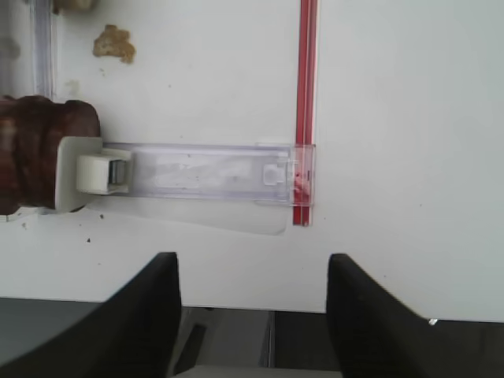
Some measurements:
Query: how far from the crumb seen at x=113, y=42 are the gripper tips right now
(A) 41.4 centimetres
(B) 18.7 centimetres
(C) 27.8 centimetres
Result: (B) 18.7 centimetres
